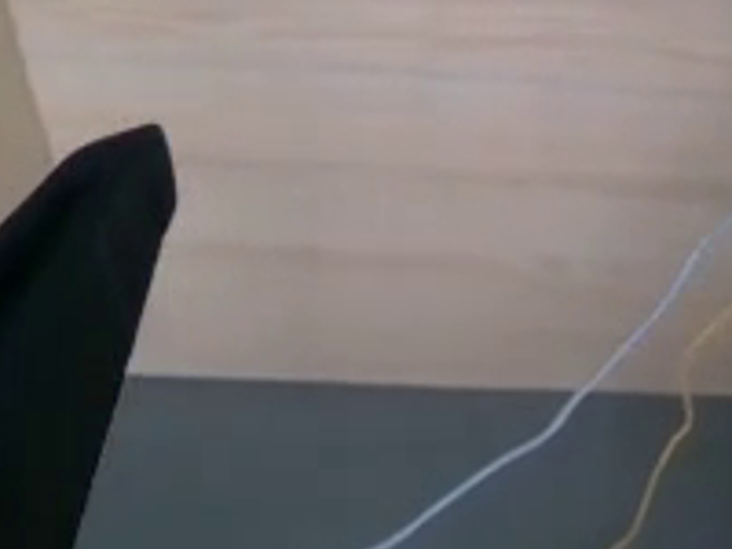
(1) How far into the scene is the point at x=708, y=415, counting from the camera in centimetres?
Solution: About 128 cm.
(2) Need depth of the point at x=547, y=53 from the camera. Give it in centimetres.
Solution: About 100 cm.
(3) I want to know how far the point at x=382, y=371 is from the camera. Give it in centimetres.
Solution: About 135 cm.
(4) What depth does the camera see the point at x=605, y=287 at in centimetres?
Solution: About 120 cm.
